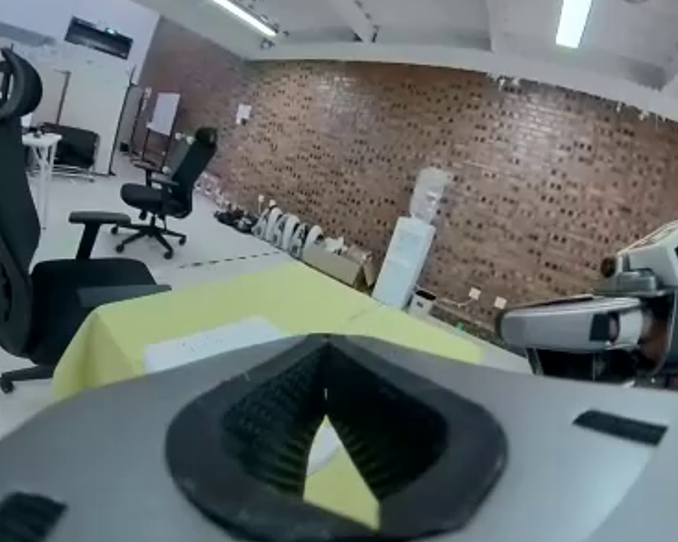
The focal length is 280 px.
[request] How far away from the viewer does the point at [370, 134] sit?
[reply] 281.4 cm
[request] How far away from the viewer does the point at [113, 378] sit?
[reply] 36.6 cm
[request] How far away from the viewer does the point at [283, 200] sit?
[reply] 350.7 cm
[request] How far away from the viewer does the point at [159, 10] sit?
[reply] 208.4 cm
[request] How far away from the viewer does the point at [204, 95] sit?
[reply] 415.4 cm
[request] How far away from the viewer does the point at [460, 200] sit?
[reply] 250.2 cm
